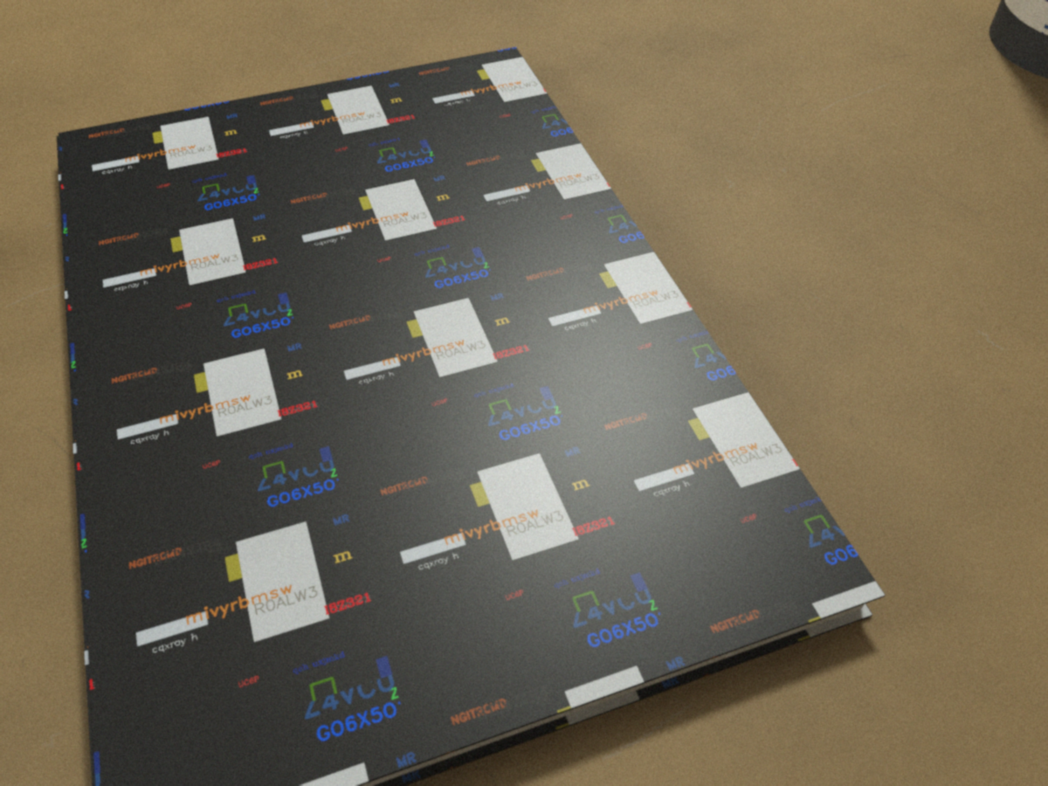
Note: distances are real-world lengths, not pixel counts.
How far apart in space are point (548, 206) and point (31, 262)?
0.519ft

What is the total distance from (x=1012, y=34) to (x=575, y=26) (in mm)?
166

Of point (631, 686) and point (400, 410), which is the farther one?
point (400, 410)

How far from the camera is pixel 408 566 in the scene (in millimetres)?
200

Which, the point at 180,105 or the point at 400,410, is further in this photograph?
the point at 180,105

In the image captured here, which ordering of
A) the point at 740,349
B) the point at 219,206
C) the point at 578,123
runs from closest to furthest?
the point at 740,349
the point at 219,206
the point at 578,123

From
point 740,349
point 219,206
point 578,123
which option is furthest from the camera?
point 578,123

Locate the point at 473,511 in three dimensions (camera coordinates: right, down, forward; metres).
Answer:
(-0.011, 0.027, 0.209)

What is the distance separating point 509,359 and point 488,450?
0.030 m

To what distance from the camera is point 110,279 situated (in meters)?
0.258

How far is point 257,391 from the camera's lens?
0.232 m

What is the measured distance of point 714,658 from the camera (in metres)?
0.194

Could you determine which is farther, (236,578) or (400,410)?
(400,410)

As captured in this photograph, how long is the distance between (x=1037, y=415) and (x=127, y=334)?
0.793ft

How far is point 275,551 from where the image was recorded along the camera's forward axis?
0.663 ft

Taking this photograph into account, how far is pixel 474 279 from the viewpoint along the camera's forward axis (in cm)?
25.8

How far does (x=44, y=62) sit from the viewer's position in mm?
350

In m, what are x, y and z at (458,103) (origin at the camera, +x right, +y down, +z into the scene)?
(-0.022, -0.100, 0.314)

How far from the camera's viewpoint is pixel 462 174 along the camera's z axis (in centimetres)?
28.9

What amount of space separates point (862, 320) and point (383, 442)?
0.141 meters

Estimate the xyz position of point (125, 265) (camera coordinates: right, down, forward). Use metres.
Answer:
(-0.114, -0.037, 0.262)

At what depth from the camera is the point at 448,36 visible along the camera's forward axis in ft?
1.190

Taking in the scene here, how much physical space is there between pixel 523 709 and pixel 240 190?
0.185m
